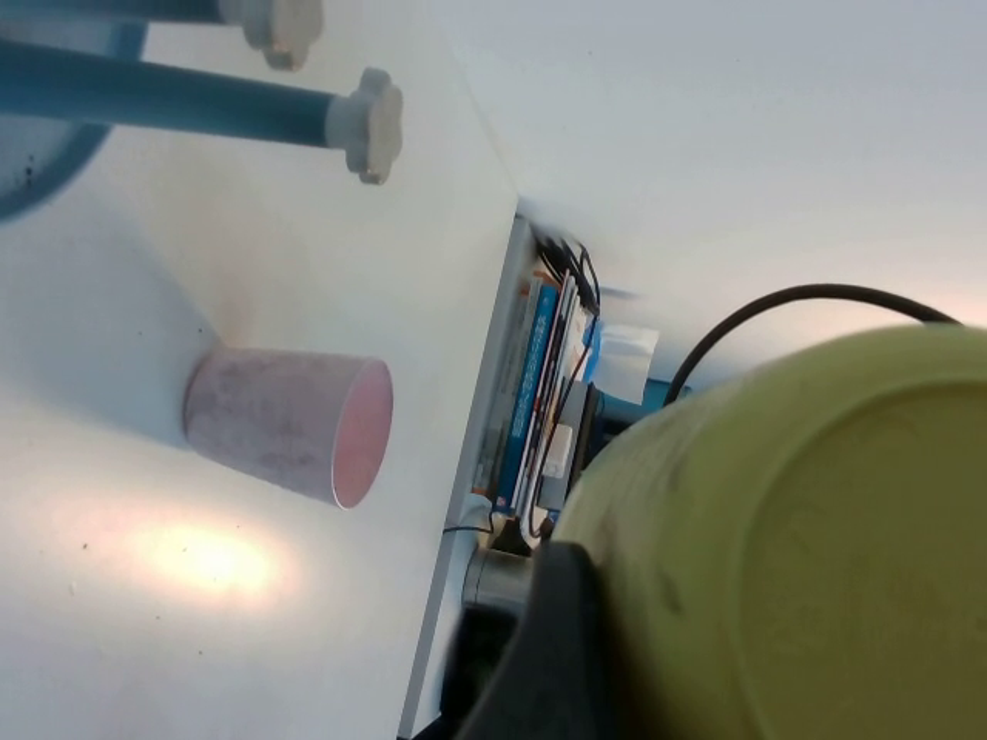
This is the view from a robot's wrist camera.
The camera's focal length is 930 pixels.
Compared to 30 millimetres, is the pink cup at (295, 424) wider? yes
